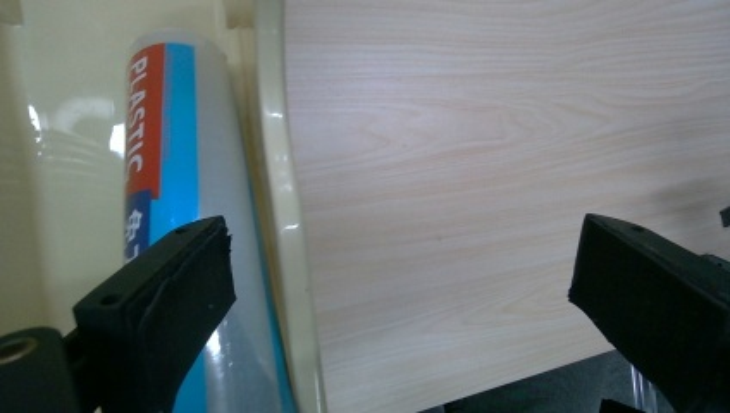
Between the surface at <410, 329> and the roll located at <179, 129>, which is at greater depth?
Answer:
The surface at <410, 329>
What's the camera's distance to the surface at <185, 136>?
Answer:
Approximately 17.3cm
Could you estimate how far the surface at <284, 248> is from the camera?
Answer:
Approximately 13.7cm
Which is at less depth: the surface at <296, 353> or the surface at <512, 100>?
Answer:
The surface at <296, 353>
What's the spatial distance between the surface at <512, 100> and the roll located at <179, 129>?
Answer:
Approximately 28.4cm
